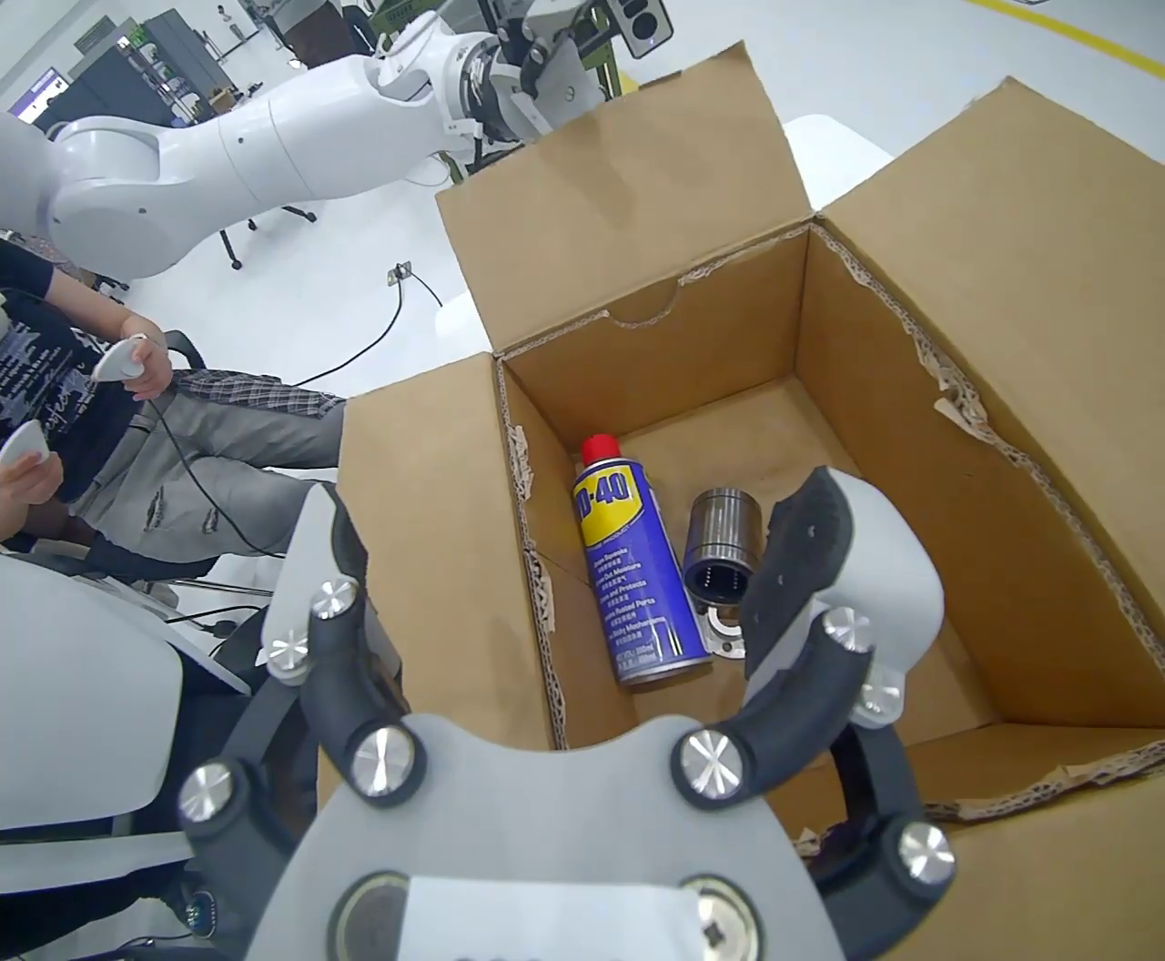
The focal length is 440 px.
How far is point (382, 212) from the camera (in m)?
2.216
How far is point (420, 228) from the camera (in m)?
2.014
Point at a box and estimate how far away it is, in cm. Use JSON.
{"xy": [957, 335], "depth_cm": 19.6}
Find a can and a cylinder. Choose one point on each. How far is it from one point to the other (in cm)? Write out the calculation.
Can: at (644, 605), depth ≈ 28.7 cm
Cylinder: at (725, 529), depth ≈ 29.9 cm
Difference in the image plane ≈ 7.6 cm
Depth difference = 29.9 − 28.7 = 1.2 cm
Distance = √(difference in the image plane² + depth difference²) = √(7.6² + 1.2²) = 7.7 cm
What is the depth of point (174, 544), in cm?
74.3
